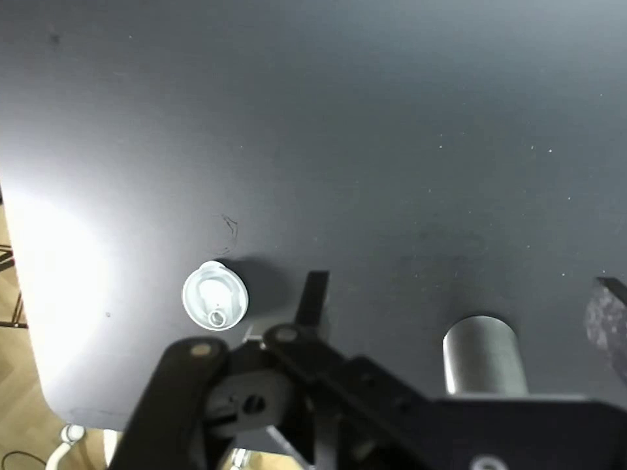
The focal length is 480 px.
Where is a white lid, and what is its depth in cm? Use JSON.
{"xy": [214, 296], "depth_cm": 62.6}
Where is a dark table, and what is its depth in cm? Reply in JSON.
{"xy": [376, 131], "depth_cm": 55.1}
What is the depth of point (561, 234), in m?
0.56
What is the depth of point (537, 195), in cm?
55.2
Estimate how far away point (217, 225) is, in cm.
61.6
